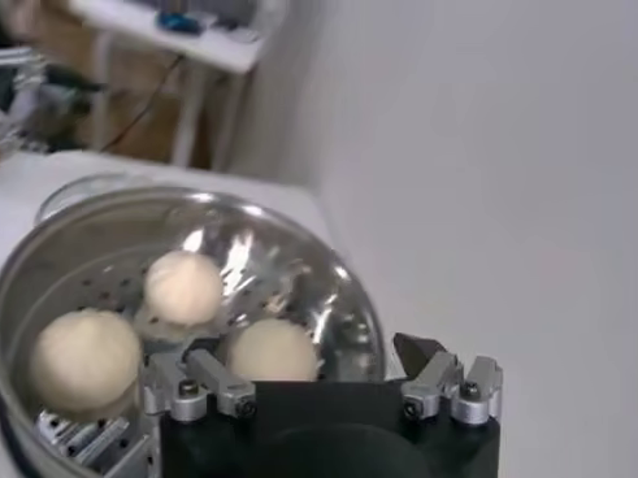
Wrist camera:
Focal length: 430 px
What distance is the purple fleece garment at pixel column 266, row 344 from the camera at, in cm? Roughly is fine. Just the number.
Purple fleece garment not visible
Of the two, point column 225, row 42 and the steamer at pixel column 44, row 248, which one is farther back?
point column 225, row 42
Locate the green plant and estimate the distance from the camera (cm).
No green plant visible
